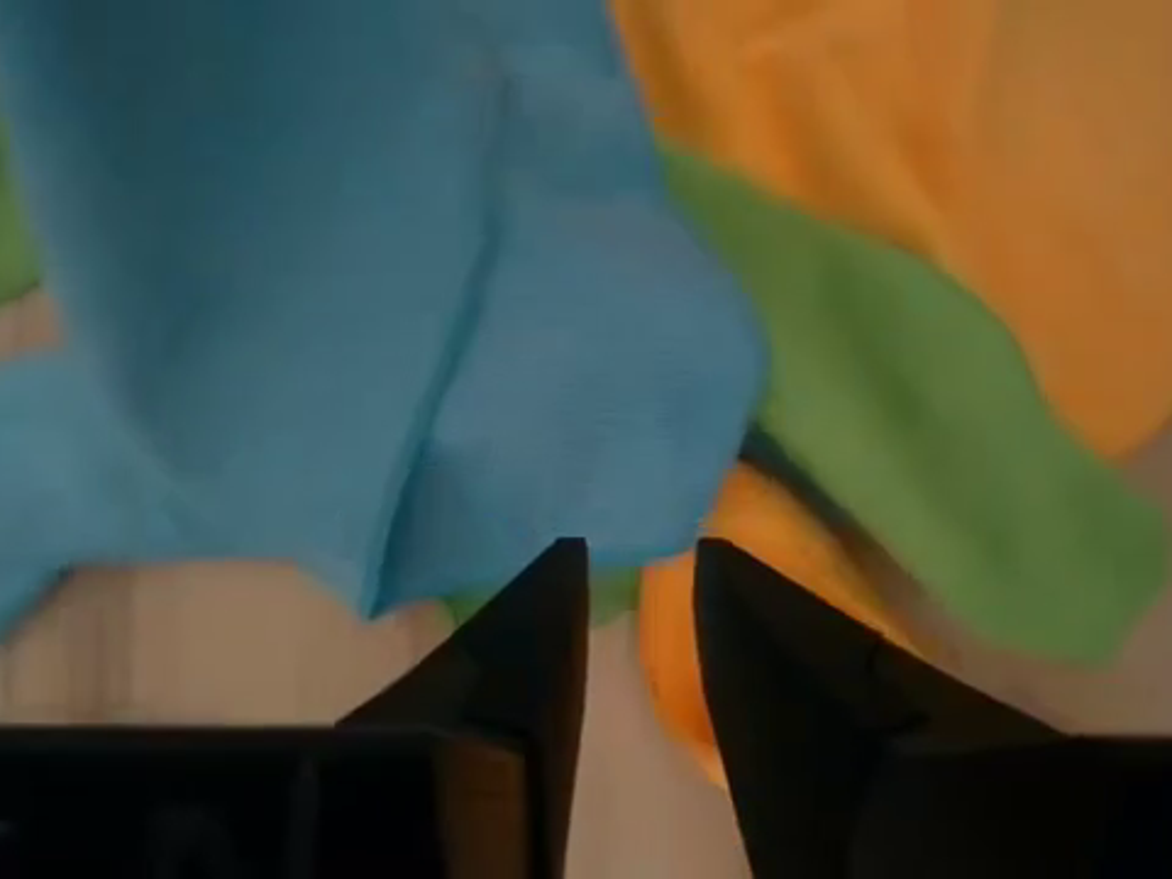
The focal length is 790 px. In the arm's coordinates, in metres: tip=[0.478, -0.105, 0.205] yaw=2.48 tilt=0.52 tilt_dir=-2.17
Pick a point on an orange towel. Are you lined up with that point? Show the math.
Orange towel: at (1095, 147)
Going straight down, the gripper lands at: (630, 586)
Error right in the image ≈ 0.187 m
Error up in the image ≈ 0.171 m
Image right, in the arm's axes = (cos(yaw), sin(yaw)) = (cos(2.48), sin(2.48)) = (-0.789, 0.614)
Image up, in the arm's axes = (-sin(yaw), cos(yaw)) = (-0.614, -0.789)
Move = error right * image right + error up * image up = 0.187 * (-0.789, 0.614) + 0.171 * (-0.614, -0.789) = (-0.253, -0.020) m
New position = tip + move = (0.478, -0.105) + (-0.253, -0.020) = (0.225, -0.125) m
Length of the move = sqrt((-0.253)^2 + (-0.020)^2) = 0.254 m
Lined up (within 0.02 m)? 0.254 >= 0.02, so no
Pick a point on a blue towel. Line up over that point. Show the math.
Blue towel: at (406, 367)
Going straight down, the gripper lands at: (630, 586)
Error right in the image ≈ -0.075 m
Error up in the image ≈ 0.072 m
Image right, in the arm's axes = (cos(yaw), sin(yaw)) = (cos(2.48), sin(2.48)) = (-0.789, 0.614)
Image up, in the arm's axes = (-sin(yaw), cos(yaw)) = (-0.614, -0.789)
Move = error right * image right + error up * image up = -0.075 * (-0.789, 0.614) + 0.072 * (-0.614, -0.789) = (0.015, -0.103) m
New position = tip + move = (0.478, -0.105) + (0.015, -0.103) = (0.493, -0.208) m
Length of the move = sqrt(0.015^2 + (-0.103)^2) = 0.104 m
Lined up before moving (within 0.02 m)? 0.104 >= 0.02, so no
